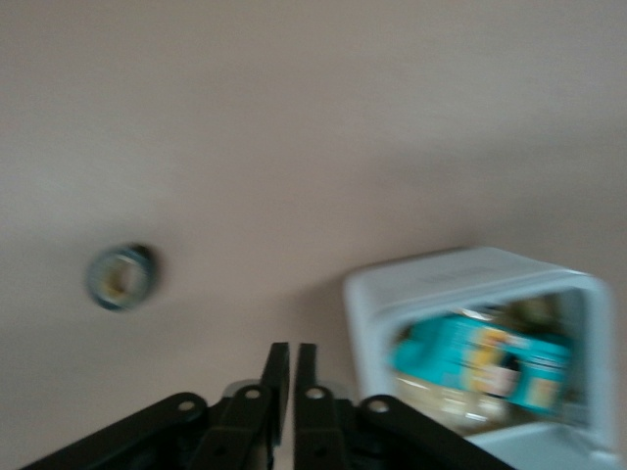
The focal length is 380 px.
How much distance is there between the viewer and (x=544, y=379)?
25.8cm

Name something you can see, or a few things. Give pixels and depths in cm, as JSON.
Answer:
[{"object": "bin", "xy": [411, 294], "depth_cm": 23.7}]

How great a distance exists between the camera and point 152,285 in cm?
32.7

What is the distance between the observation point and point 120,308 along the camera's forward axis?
1.029 feet

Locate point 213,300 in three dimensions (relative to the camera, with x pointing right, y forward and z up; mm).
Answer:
(-91, 334, -54)

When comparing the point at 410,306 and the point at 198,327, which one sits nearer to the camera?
the point at 410,306

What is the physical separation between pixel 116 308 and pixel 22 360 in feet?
0.346

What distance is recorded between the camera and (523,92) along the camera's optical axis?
32.3cm

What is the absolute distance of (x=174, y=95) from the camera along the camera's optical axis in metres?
0.301

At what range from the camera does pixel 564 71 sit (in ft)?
1.058

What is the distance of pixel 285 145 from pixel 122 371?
24.8 cm

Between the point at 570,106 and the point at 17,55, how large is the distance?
451mm

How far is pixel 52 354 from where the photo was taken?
33.1cm

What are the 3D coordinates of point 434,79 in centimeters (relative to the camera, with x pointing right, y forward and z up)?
(9.9, 31.6, 13.3)

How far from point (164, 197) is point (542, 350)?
0.307 meters

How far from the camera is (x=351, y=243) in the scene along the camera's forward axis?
33.4 centimetres

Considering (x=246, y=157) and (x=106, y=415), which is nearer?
(x=246, y=157)

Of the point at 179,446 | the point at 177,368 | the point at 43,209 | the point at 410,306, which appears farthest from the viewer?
the point at 177,368
